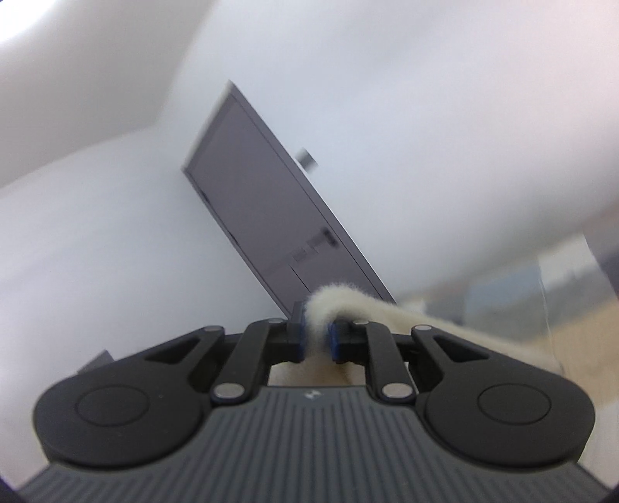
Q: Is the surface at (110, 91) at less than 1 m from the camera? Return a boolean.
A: False
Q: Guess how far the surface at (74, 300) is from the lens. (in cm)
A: Roughly 130.1 cm.
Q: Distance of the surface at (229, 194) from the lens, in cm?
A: It's roughly 202.3 cm from the lens.
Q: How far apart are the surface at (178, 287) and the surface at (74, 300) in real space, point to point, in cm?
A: approx 77.8 cm
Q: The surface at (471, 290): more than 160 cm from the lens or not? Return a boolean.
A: False
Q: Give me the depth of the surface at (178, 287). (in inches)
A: About 72.7 in.
